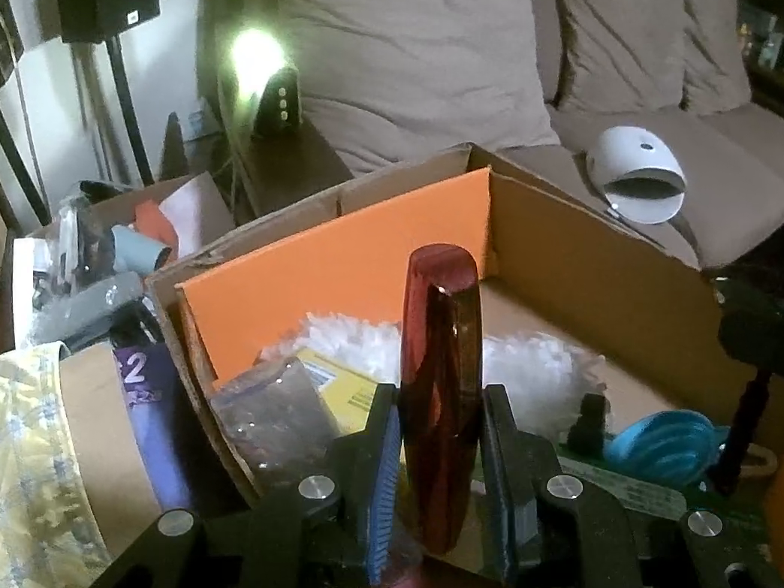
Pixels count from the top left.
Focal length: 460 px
quick check: the glossy dark red tube or the cardboard box at (564, 270) closer to cam?
1) the glossy dark red tube 2) the cardboard box
1

Hey, how wide's the glossy dark red tube (meters)?
0.019 meters

